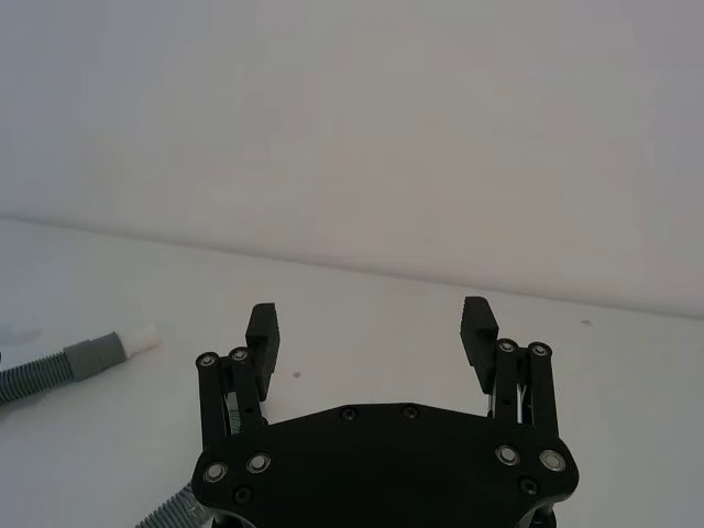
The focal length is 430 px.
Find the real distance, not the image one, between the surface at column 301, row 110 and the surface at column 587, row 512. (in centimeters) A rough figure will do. Close to 38 cm.
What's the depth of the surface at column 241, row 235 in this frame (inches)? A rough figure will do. Roughly 20 in.
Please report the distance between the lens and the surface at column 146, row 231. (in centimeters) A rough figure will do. Roughly 54 cm.
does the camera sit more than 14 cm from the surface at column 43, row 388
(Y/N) Y.
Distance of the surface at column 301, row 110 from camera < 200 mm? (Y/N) N.
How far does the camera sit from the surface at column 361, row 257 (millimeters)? 486 mm, roughly.
